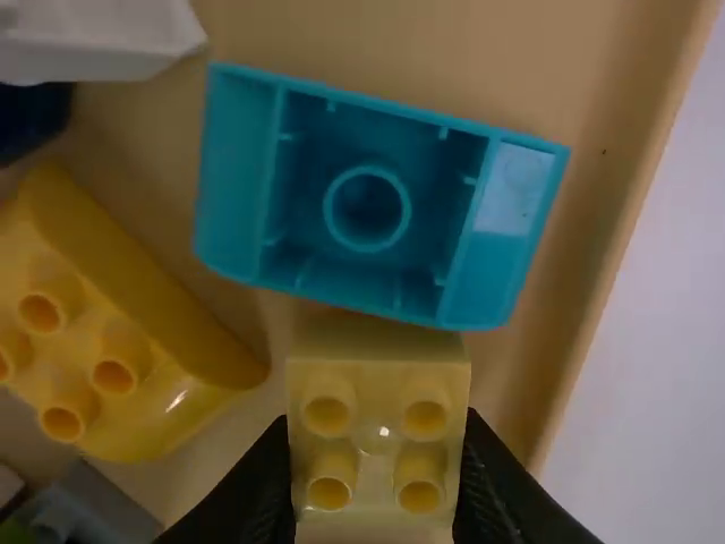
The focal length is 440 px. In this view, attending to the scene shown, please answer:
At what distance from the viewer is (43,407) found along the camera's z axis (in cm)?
8.3

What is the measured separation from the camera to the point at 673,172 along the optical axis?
0.09m

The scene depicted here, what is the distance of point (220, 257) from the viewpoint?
0.244 feet

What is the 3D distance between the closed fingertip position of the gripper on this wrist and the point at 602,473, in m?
0.06

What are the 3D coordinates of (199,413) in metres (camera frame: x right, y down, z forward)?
(-0.035, 0.028, 0.090)

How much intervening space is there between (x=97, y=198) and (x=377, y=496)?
0.08 meters

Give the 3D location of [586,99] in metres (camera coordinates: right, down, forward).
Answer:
(0.039, -0.032, 0.080)

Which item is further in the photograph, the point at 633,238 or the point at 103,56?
the point at 633,238

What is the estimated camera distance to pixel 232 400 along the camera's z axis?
0.305ft

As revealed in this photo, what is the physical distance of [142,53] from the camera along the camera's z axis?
0.07 m

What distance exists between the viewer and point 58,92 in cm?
8.1

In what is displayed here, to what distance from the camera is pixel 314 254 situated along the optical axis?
0.265 feet

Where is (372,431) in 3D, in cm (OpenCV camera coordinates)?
(0.0, 2.8, 7.9)

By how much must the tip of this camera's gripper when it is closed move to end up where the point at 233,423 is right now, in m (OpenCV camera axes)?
(-0.035, 0.003, 0.016)

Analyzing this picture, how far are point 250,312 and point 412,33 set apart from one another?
0.07m

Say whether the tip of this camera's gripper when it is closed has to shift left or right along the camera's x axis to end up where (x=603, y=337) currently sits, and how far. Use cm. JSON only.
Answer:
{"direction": "right", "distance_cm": 5.2}

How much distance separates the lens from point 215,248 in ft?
0.24

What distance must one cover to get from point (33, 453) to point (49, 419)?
4.9cm

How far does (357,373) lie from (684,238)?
0.240ft

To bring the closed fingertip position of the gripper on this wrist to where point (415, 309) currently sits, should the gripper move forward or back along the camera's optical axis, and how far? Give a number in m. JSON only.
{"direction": "back", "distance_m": 0.021}

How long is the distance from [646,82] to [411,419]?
2.88 inches

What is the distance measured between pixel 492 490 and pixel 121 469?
0.342 feet

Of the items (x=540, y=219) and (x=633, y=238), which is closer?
(x=540, y=219)

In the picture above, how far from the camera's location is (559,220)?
8.8 centimetres

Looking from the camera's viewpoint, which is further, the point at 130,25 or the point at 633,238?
the point at 633,238
